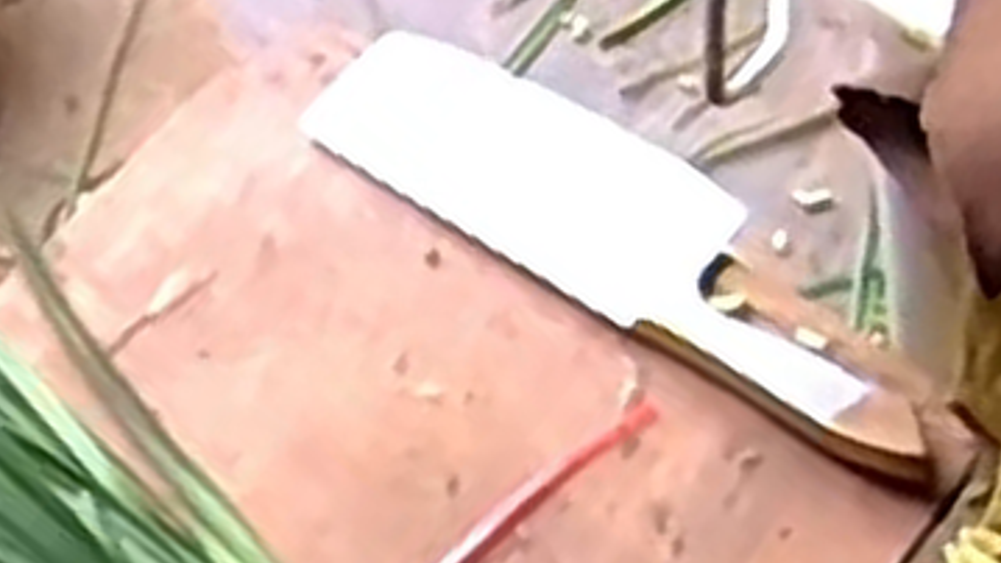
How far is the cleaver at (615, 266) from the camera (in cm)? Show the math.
Opposite edges: (342, 66), (962, 438)
True span ≈ 27.3 cm
Span in pixels = sqrt((962 - 342)^2 + (438 - 66)^2) = 723 px
Focal length ≈ 2050 px
Distance from the camera = focal length * true span / span in pixels = 2050 * 27.3 / 723 = 77.4 cm
